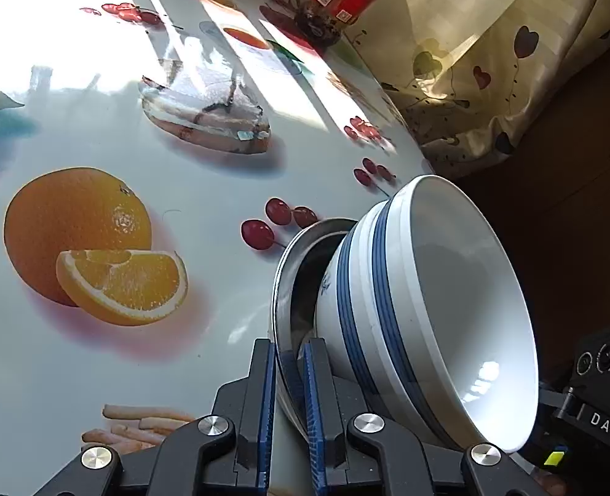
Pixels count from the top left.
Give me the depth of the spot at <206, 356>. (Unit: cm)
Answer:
Depth: 14.4 cm.
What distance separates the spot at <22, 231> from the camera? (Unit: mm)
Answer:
I'd say 114 mm.
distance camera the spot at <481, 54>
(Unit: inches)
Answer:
Estimated at 24.6 in.
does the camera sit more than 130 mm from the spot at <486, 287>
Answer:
Yes
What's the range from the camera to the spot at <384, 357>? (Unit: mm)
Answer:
Estimated at 101 mm.
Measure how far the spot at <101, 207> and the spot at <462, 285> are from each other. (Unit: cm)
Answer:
16.5 cm or so.
